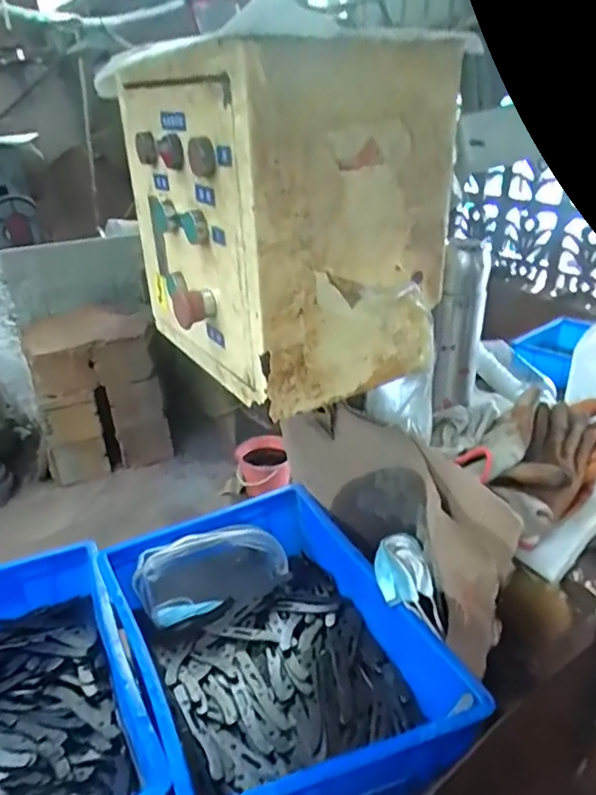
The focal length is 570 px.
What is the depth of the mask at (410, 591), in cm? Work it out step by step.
Opposite edges: (409, 534), (438, 637)
Physical span ~ 12.2 cm
Apparent span = sqrt((438 - 409)**2 + (637 - 534)**2) = 107 px
Depth = focal length * physical span / apparent span = 570 * 12.2 / 107 = 65.0 cm
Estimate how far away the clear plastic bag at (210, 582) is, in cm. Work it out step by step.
Opposite edges: (136, 595), (282, 547)
Physical span ~ 21.0 cm
Apparent span = sqrt((282 - 136)**2 + (595 - 547)**2) = 154 px
Depth = focal length * physical span / apparent span = 570 * 21.0 / 154 = 77.7 cm
